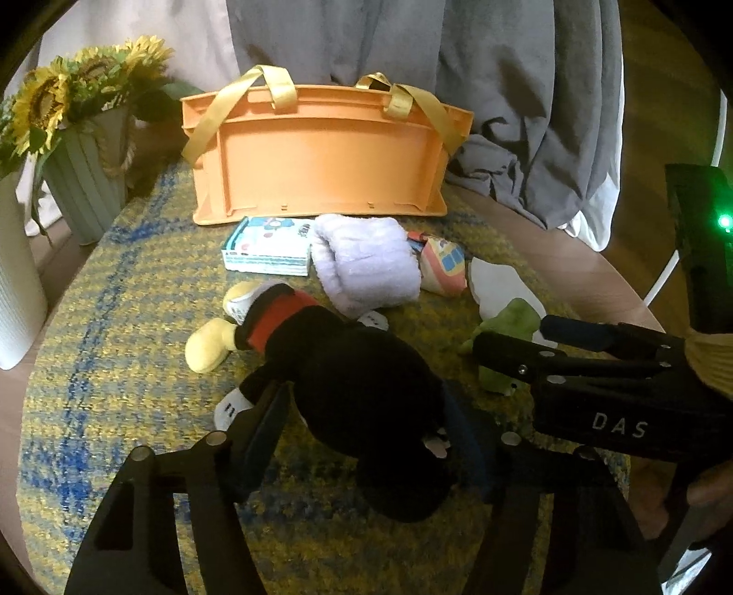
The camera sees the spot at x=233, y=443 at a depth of 0.071 m.
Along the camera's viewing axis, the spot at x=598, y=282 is 0.316 m out.
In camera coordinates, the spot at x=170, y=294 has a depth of 0.183 m.
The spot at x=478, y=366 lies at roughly 0.177 m from the camera.
